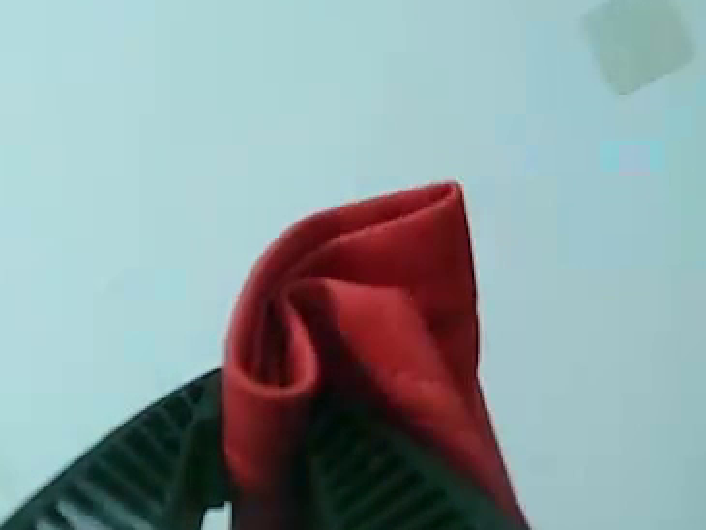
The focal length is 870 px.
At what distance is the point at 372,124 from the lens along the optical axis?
55.5 cm

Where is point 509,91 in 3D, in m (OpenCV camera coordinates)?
(0.100, -0.111, 0.560)

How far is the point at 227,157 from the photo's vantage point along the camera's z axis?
1.802 ft

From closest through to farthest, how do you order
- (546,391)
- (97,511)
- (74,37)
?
(97,511) → (74,37) → (546,391)

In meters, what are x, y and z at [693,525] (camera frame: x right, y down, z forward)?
(0.229, 0.175, 0.611)

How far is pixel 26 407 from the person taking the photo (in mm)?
555

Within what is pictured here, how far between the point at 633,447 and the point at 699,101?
0.23m

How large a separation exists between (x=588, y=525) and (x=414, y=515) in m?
0.55

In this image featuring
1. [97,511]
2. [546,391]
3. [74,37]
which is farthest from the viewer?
[546,391]

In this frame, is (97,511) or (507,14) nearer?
(97,511)

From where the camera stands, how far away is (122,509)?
9.9 cm

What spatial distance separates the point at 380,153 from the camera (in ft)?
1.83

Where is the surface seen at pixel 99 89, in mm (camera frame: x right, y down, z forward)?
(-160, -110, 540)

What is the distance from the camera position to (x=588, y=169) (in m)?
0.57

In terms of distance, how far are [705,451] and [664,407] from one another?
0.135ft

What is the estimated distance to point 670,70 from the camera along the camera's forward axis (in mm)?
566

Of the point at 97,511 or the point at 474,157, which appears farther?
the point at 474,157

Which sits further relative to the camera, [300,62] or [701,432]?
[701,432]

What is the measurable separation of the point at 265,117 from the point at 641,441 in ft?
1.09

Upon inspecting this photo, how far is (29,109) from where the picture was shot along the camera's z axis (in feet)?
1.77

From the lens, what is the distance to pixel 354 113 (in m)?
0.55

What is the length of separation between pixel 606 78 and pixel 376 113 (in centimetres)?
14.8

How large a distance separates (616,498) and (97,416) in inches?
13.80
